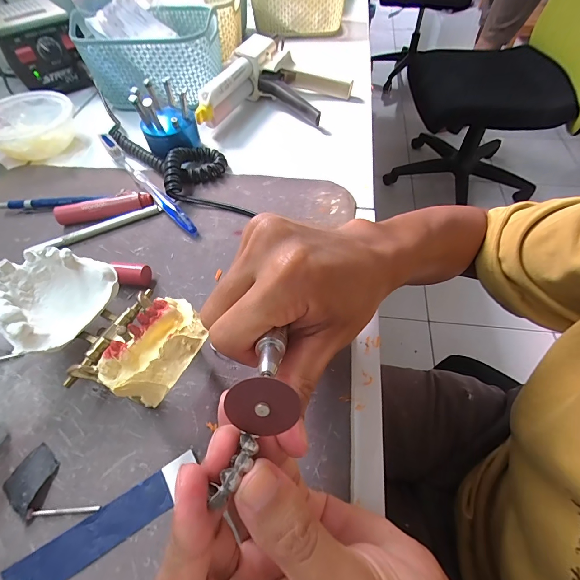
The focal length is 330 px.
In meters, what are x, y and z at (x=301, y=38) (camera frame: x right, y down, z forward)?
(0.021, -0.434, 0.564)

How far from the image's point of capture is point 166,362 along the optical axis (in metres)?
0.154

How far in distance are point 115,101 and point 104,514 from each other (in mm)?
468

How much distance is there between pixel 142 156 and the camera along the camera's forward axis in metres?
0.365

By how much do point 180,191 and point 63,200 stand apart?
116mm

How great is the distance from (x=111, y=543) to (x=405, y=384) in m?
0.352

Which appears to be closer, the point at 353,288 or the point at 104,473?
the point at 353,288

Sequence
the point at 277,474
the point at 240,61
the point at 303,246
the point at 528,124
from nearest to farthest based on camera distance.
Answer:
the point at 277,474, the point at 303,246, the point at 240,61, the point at 528,124

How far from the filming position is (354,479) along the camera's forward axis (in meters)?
0.190

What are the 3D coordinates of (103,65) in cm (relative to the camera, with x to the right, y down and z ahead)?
(-22.4, -27.0, 39.2)

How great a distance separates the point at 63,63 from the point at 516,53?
142.2cm

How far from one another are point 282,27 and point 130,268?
52.4 centimetres

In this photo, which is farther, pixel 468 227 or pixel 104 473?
pixel 468 227

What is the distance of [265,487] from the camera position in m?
0.108

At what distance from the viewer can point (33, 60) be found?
43.0cm

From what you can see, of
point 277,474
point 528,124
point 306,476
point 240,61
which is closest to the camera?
point 277,474

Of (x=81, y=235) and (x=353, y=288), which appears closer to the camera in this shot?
(x=353, y=288)

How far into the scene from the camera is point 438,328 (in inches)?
43.58

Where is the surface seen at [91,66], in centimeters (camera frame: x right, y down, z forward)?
(-24.0, -27.2, 39.6)

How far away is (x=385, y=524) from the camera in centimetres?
15.5

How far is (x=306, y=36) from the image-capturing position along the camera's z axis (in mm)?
565

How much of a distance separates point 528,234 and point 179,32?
49.1cm

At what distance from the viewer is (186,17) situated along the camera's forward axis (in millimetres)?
439
